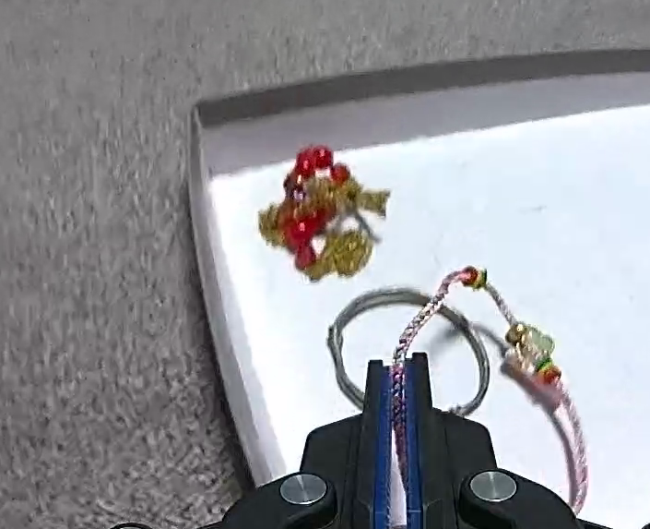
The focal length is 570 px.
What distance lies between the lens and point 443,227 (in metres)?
0.21

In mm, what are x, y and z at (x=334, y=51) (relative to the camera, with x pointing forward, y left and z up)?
(294, -3, 115)

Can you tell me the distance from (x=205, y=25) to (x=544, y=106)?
7.85 inches

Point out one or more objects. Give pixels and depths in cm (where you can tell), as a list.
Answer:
- silver ring (354, 357)
- white tray (253, 274): 19.2 cm
- pink cord bracelet (548, 380)

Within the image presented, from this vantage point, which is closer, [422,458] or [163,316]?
[422,458]

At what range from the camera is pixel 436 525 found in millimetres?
72

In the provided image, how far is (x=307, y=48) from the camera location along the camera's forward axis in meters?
0.30

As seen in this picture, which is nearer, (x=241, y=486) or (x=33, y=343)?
(x=241, y=486)

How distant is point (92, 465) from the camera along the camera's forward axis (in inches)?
5.67

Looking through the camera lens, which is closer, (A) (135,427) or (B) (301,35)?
(A) (135,427)

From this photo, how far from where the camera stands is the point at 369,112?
0.23 meters

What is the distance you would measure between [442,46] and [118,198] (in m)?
0.20

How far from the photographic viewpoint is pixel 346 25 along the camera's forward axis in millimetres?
316

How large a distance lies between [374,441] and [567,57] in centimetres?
22.0

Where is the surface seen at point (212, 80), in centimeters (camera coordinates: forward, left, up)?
(27.1, 5.8, 9.0)

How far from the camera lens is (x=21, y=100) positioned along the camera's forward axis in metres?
0.26

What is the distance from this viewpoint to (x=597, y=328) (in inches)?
6.97

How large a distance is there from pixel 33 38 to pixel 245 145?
7.81 inches
